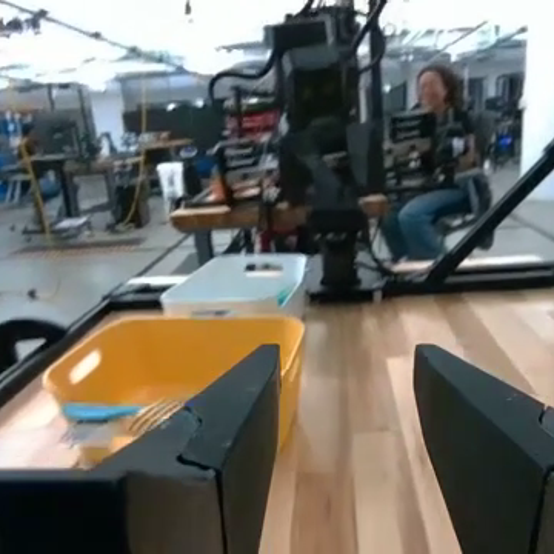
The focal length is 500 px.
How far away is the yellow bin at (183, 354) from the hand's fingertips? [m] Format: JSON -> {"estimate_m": 0.431}
